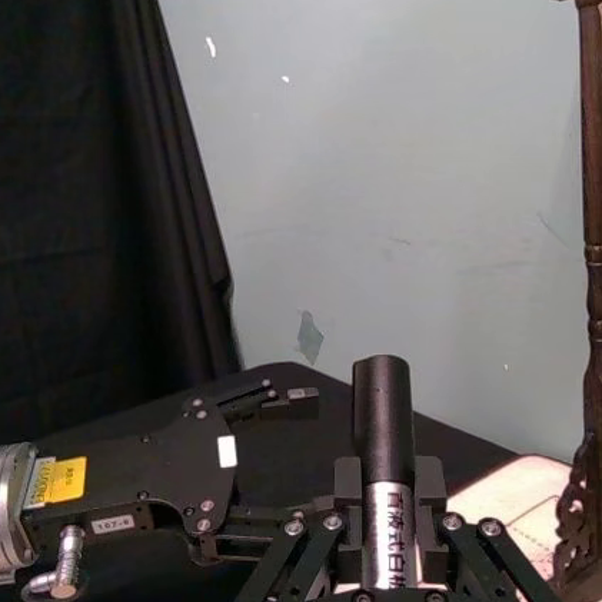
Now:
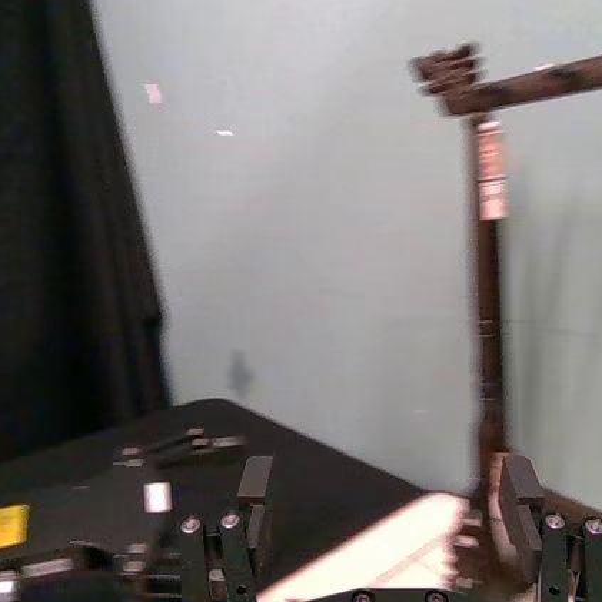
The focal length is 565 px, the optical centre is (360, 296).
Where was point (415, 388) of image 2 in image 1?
[498, 344]
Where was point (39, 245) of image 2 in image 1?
[106, 211]
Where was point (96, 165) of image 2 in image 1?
[157, 128]
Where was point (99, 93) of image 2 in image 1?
[157, 54]
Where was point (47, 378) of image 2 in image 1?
[122, 343]
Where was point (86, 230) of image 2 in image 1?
[151, 195]
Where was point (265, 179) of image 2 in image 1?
[329, 130]
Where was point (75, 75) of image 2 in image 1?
[132, 35]
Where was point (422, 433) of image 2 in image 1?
[507, 393]
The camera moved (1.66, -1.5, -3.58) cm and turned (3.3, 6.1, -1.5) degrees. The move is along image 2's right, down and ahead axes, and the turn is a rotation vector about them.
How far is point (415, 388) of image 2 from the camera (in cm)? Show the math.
Match in image 1: (498, 344)
Lens distortion: small
Corrected for the turn = (498, 344) rotated by (-3.3, -6.1, 1.5) degrees = (435, 378)
Parallax in x = 435 - 415 = 20 px
Pixels from centre = 435 - 360 = 75 px
Depth = (focal length · move right - pixels from centre · move ahead) / parallax = (565 · 1.66 - 75 · (-3.58)) / 20 = (937.9 - (-268.5)) / 20 = 1206.4 / 20 = 60.3 cm
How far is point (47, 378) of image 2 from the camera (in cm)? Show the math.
Match in image 1: (122, 343)
Lens distortion: small
Corrected for the turn = (122, 343) rotated by (-3.3, -6.1, 1.5) degrees = (44, 372)
Parallax in y = 372 - 378 = -6 px, too small to triangulate
Estimated depth ≈ 86.1 cm
